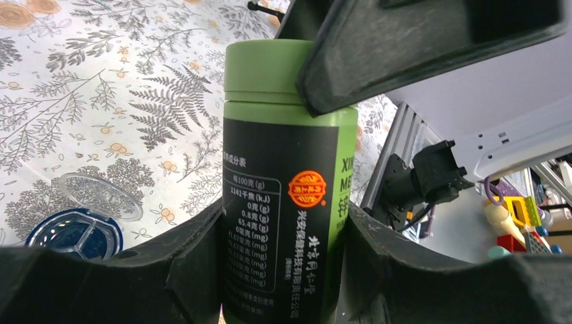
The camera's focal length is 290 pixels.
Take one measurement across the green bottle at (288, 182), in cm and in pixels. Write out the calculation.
Actual size ≈ 4.3 cm
Edges: (223, 180), (350, 184)
Apparent size = sqrt((350 - 223)^2 + (184 - 180)^2) = 127 px
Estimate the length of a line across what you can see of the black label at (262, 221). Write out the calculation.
Actual size ≈ 3.8 cm
Edges: (223, 221), (329, 222)
Apparent size = sqrt((329 - 223)^2 + (222 - 221)^2) = 106 px
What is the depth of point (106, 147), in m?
0.331
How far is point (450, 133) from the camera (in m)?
0.764
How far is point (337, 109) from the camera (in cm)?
8.2
